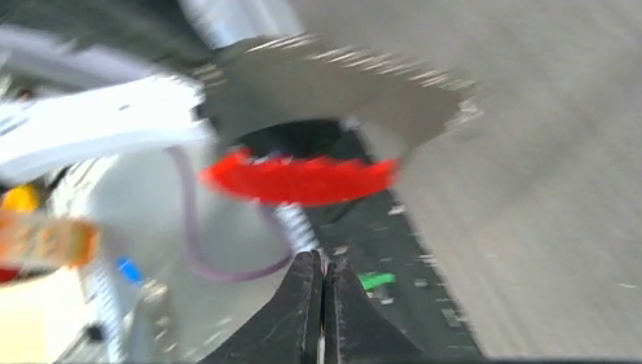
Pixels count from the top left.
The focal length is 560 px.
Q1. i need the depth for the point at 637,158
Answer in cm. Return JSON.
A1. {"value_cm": 38.0}

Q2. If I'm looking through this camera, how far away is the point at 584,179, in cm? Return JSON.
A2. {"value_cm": 40.2}

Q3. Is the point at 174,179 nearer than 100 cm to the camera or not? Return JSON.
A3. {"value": true}

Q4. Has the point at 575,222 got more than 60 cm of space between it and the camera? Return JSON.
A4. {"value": false}

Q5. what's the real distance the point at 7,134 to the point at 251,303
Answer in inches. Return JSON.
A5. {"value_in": 11.4}

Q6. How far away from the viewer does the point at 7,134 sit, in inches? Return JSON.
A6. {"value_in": 19.3}

